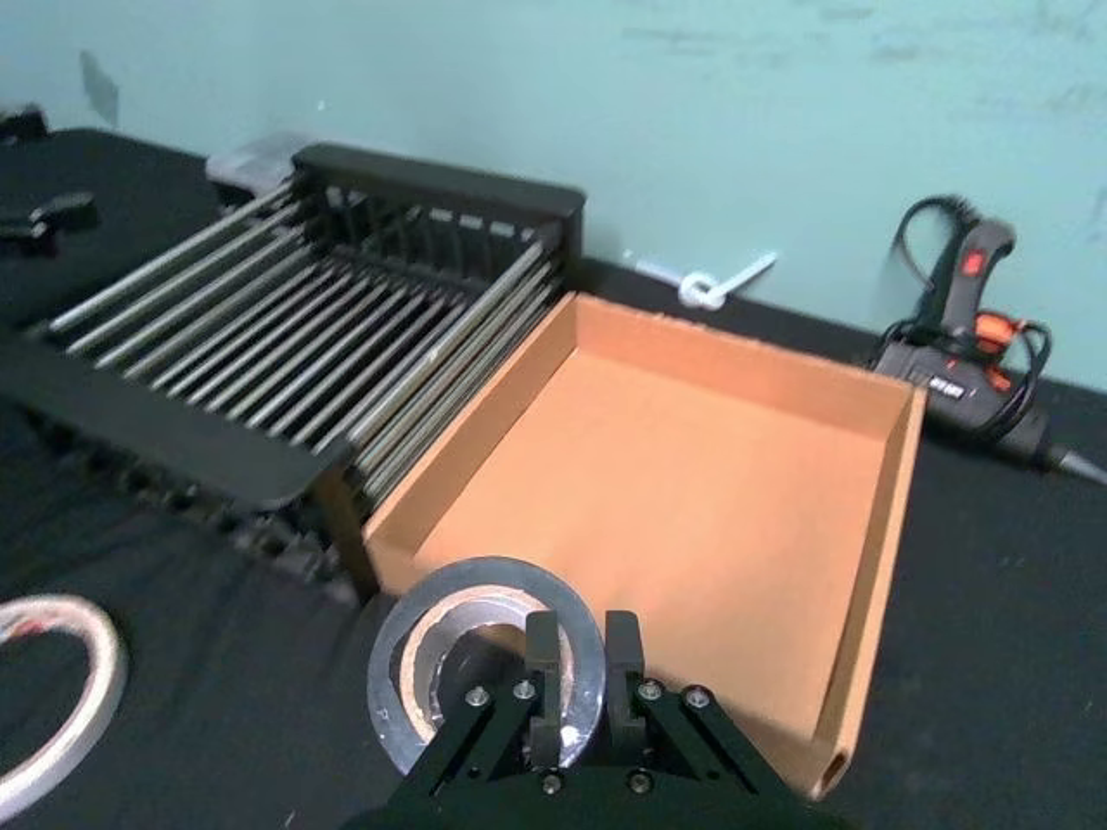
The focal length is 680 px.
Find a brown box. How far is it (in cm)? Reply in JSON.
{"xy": [710, 479], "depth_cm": 35.0}
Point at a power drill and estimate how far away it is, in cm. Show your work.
Position in the image: (952, 346)
Endpoints: (911, 381), (1047, 329)
Apparent size = √((1047 − 911)² + (381 − 329)²) = 146 px
Actual size ≈ 7.3 cm
Distance = focal length × actual size ÷ apparent size = 680 × 7.3 ÷ 146 = 34.0 cm
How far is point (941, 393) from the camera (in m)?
0.35
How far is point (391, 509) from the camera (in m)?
0.29
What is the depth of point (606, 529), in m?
0.33
